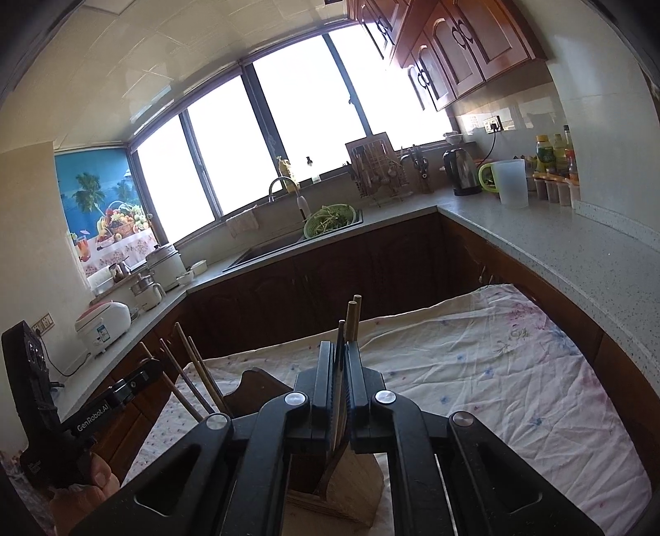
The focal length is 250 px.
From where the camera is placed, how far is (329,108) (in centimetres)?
151.2

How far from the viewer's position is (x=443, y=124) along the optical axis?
145.0cm

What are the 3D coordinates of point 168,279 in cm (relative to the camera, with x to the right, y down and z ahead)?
(-115.1, -2.7, 148.0)

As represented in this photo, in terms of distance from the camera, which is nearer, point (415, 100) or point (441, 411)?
point (441, 411)

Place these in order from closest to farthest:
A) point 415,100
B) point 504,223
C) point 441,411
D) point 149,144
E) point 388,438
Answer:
point 388,438, point 441,411, point 504,223, point 415,100, point 149,144

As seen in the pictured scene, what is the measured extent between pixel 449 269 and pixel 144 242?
2.332m

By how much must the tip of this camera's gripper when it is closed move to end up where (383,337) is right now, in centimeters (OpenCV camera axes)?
(8.4, 5.9, 30.9)

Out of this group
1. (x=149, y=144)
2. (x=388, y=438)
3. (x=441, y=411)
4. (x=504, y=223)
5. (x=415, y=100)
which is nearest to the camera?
(x=388, y=438)

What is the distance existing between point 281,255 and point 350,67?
149.8cm

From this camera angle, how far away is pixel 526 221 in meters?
0.553

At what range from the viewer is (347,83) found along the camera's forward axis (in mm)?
1411

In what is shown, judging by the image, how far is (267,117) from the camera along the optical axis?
1556 mm

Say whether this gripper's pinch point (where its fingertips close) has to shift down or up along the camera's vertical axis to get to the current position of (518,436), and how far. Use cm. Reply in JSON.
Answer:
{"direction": "down", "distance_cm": 13.6}

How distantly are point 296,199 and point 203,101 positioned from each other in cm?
128.9

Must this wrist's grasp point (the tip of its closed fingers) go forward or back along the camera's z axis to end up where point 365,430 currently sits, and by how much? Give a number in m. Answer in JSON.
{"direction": "back", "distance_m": 0.059}

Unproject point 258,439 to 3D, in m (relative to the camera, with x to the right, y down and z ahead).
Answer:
(-0.022, 0.044, 0.059)

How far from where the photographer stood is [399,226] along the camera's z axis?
3.573 feet

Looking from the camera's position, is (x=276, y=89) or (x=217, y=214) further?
(x=217, y=214)

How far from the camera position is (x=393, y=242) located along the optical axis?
3.682 ft

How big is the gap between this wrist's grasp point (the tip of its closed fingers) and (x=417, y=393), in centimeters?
24.8

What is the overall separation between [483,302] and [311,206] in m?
1.373

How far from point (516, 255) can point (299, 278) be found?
3.175ft

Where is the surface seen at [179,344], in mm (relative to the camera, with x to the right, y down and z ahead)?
(-850, 333, 1169)

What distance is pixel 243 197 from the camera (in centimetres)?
184.3

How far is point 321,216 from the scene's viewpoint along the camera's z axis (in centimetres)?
141.9

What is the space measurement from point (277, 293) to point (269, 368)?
82.8cm

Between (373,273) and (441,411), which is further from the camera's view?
(373,273)
